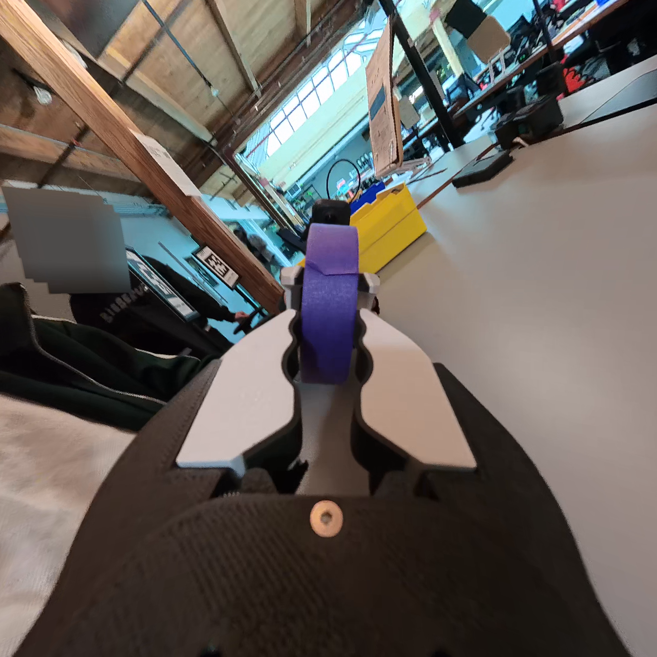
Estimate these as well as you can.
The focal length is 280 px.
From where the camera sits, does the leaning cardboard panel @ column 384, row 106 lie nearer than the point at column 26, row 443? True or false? False
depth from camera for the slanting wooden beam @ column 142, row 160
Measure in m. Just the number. 1.656
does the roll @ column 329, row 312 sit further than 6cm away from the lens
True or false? True
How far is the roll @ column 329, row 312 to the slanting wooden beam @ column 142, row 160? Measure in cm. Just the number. 214.3
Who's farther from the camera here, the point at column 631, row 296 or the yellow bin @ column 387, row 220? yellow bin @ column 387, row 220
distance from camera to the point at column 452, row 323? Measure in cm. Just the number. 27.6
